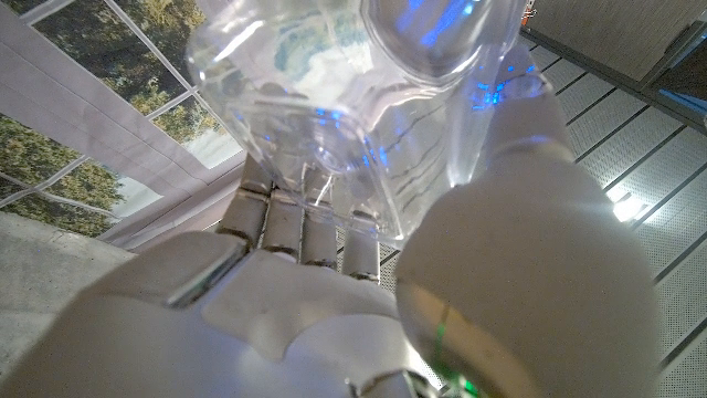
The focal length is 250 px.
The spot at [106, 35] sits 43.6 centimeters from the camera.
The distance from the camera to the spot at [240, 157] comes out to 74.7 centimeters.
The spot at [128, 202] appears at a camera distance of 67.7 centimeters.
Along the camera's viewing axis, the spot at [611, 27] is 149.8 centimeters out.
The image puts the spot at [112, 125] at a depth of 53.1 centimeters.
Relative to the camera, the spot at [136, 174] sits at a depth of 63.1 centimeters.
